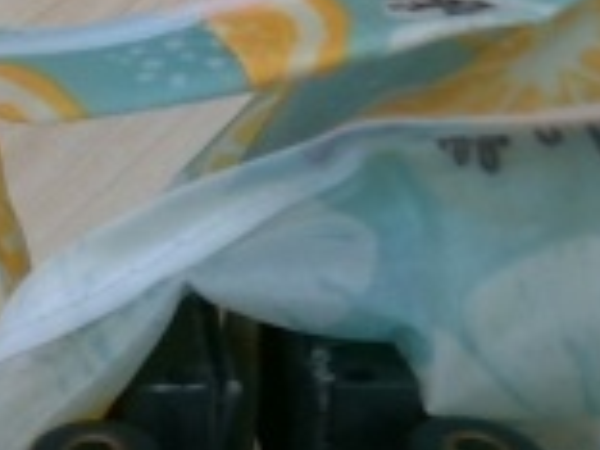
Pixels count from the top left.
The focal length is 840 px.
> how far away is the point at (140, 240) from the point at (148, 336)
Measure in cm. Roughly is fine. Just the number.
1
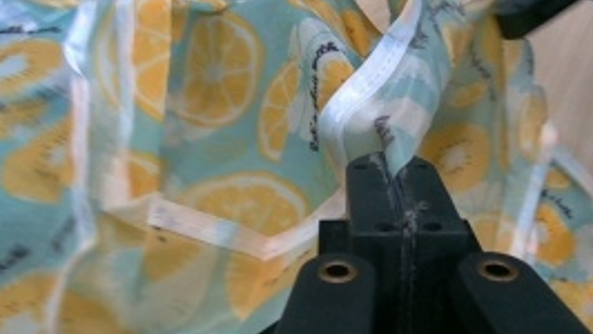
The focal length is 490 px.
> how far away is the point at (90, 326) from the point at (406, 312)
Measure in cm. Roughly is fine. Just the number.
15
